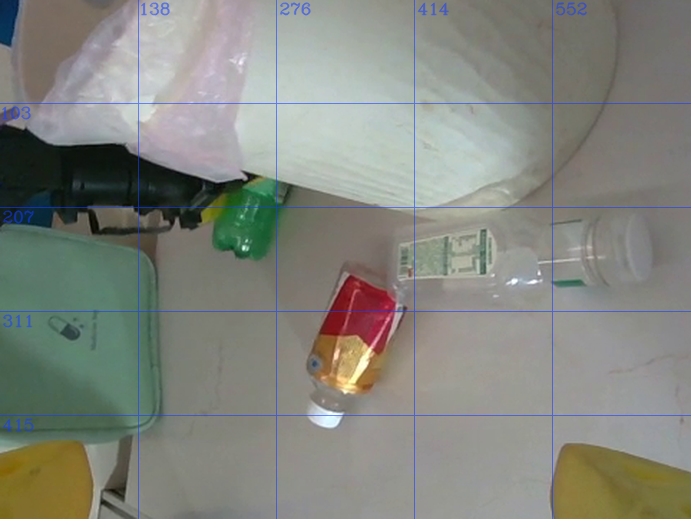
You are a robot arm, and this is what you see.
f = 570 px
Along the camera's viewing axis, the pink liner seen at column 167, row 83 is 20 centimeters out.
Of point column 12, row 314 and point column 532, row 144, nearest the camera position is point column 532, row 144.
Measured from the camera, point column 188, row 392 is 67 centimeters away.
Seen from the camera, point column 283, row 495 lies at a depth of 52 centimeters.
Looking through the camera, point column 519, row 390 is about 38 centimeters away.
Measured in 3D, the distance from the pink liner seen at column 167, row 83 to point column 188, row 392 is 54 centimeters.
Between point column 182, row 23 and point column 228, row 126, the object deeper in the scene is point column 228, row 126.
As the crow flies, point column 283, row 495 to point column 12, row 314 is 37 centimeters.
